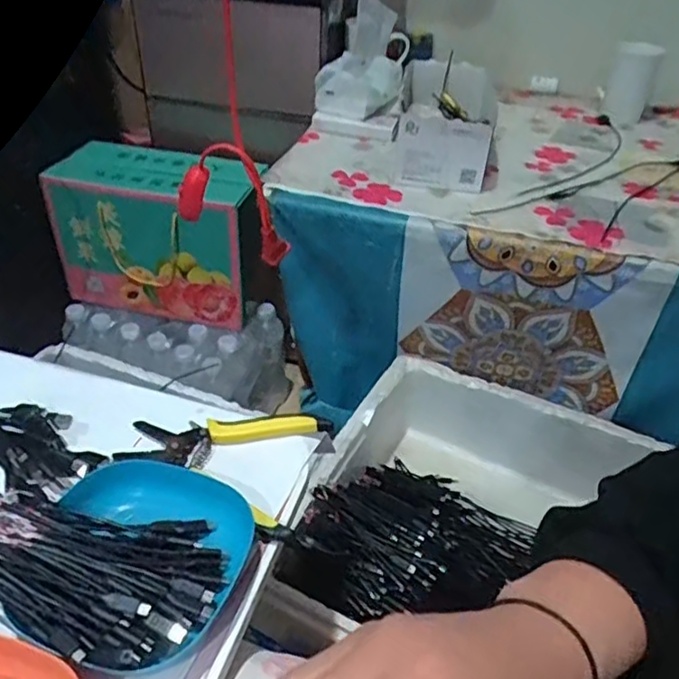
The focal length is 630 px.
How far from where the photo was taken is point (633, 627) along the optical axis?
0.270m

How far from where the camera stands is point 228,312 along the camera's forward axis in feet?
3.431

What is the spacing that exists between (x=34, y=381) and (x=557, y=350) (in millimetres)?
626

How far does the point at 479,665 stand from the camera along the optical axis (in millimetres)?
210

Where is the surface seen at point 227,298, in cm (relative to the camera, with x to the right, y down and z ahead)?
(-18.2, -6.7, 102.7)

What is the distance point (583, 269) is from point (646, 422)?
27.7 cm

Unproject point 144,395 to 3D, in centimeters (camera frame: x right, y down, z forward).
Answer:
(-16.9, 4.9, 55.1)

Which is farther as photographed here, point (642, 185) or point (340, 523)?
point (642, 185)

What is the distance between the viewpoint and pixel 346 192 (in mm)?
814

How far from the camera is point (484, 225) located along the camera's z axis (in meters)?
0.772

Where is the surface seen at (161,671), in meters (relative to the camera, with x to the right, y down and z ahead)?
(-0.105, 0.196, 0.374)

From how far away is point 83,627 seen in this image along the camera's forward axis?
36.3 cm

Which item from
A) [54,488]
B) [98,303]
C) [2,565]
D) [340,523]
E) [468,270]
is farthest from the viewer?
[98,303]

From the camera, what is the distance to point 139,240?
988 millimetres

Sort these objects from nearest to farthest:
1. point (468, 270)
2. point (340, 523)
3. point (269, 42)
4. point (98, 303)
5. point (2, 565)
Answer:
point (2, 565) < point (340, 523) < point (468, 270) < point (269, 42) < point (98, 303)

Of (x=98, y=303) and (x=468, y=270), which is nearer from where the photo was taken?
(x=468, y=270)

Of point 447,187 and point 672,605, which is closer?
point 672,605

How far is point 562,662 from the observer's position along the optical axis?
0.796 ft

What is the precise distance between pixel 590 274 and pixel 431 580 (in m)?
0.394

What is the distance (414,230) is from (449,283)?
0.084 m

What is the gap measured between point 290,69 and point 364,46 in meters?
0.118

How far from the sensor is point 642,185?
0.860 m

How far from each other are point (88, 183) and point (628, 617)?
909 mm
